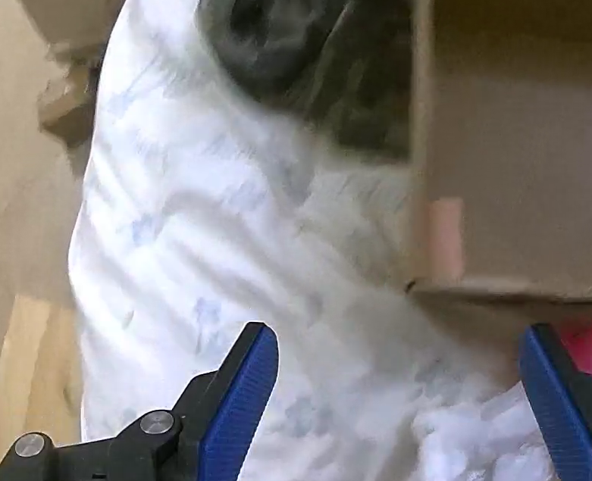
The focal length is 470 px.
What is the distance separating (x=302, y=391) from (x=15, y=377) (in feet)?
2.000

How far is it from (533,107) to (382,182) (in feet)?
0.344

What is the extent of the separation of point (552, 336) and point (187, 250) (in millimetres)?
209

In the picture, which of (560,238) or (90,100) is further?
(90,100)

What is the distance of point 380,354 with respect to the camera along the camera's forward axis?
22.3cm

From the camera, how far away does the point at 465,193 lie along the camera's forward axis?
0.812 feet

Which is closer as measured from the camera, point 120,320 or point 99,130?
point 120,320

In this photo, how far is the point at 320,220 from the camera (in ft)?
0.850

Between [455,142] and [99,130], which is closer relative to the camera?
[455,142]

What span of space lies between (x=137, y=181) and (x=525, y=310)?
247 mm

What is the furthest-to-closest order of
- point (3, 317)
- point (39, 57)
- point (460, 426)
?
point (39, 57), point (3, 317), point (460, 426)

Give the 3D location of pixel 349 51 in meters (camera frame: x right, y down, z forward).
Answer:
(0.029, -0.112, 0.260)

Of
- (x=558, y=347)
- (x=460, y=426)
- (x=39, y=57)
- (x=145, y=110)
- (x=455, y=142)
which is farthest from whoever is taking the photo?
(x=39, y=57)

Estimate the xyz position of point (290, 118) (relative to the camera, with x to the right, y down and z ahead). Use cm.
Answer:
(-0.5, -7.7, 29.1)

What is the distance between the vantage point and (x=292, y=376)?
0.753ft

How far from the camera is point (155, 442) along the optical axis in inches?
3.02

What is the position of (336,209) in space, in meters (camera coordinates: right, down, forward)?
(0.023, -0.017, 0.261)

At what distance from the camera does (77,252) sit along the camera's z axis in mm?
291

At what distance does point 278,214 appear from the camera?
26.1 cm

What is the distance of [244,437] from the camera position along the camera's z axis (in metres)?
0.094

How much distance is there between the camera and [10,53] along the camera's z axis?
1192 millimetres

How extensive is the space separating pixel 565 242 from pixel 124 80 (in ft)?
1.097

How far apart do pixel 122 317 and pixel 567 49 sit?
0.323m
